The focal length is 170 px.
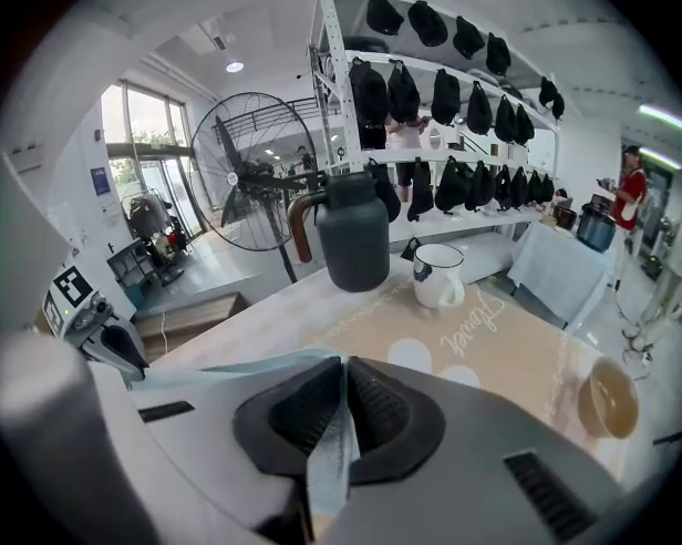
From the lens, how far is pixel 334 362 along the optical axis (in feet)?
0.320

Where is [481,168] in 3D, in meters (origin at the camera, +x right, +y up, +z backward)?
(0.718, 0.538, -0.619)

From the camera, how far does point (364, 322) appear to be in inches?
10.83

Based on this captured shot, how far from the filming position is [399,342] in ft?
0.760

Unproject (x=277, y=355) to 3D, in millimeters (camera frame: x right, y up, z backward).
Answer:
(-104, -133, -245)

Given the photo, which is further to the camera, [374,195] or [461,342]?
[374,195]

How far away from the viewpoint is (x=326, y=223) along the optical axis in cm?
27.6

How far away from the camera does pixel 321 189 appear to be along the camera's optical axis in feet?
0.850

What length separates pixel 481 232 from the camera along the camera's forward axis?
1649 millimetres

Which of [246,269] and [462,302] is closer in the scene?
[462,302]

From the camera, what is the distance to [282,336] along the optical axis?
0.276m

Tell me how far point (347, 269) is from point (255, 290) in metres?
1.455

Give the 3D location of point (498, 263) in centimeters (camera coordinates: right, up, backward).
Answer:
(142.6, 8.8, -116.2)

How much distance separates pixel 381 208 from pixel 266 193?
73.6 centimetres

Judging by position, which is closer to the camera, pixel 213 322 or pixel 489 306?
pixel 489 306

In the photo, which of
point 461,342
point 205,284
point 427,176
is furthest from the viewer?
point 205,284

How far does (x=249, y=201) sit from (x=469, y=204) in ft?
3.885

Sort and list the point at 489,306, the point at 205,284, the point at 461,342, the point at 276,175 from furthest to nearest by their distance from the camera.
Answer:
the point at 205,284, the point at 276,175, the point at 489,306, the point at 461,342

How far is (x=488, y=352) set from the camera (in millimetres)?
178

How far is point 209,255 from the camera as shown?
7.847ft

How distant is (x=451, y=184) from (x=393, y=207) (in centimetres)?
32.4

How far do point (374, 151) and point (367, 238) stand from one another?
52.2 centimetres

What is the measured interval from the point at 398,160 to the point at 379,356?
0.720 m
